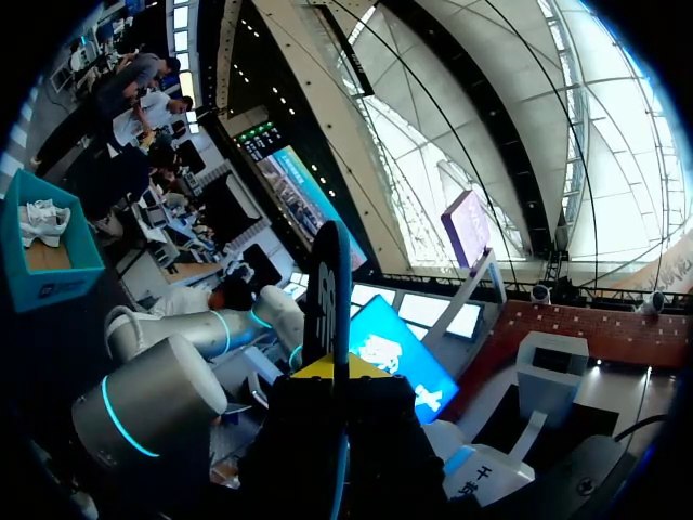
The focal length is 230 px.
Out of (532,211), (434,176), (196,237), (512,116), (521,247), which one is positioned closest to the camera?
(512,116)

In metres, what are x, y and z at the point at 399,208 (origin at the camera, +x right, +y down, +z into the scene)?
(1.355, -1.412, 5.445)

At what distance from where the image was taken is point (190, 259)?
9.915ft

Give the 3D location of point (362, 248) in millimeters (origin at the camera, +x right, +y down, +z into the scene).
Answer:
(515, -486, 6556)

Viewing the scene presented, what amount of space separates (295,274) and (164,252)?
14.800 ft

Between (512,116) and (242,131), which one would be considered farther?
(242,131)

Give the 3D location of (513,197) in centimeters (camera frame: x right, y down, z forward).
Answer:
(294.9, -118.1, 305.7)

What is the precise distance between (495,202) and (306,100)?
15.705ft

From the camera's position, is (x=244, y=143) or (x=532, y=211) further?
(x=244, y=143)

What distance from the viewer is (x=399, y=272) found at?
20.937ft

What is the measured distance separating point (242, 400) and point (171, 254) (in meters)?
1.945

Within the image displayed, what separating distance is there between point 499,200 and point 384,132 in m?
2.874

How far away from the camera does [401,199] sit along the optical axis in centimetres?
523.8

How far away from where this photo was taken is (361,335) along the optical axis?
4.440 feet

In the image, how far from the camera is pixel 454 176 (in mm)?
3847

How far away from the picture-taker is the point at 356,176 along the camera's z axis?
548.7 centimetres

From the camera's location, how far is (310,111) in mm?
4712

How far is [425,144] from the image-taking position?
12.940 feet

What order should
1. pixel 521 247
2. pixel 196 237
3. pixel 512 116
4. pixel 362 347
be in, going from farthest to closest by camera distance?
pixel 196 237 > pixel 521 247 > pixel 512 116 > pixel 362 347

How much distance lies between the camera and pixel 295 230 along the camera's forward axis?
6.174 m

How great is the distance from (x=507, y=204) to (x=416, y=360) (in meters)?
3.508

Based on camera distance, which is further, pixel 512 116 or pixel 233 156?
pixel 233 156

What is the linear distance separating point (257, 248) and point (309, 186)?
221.4 cm
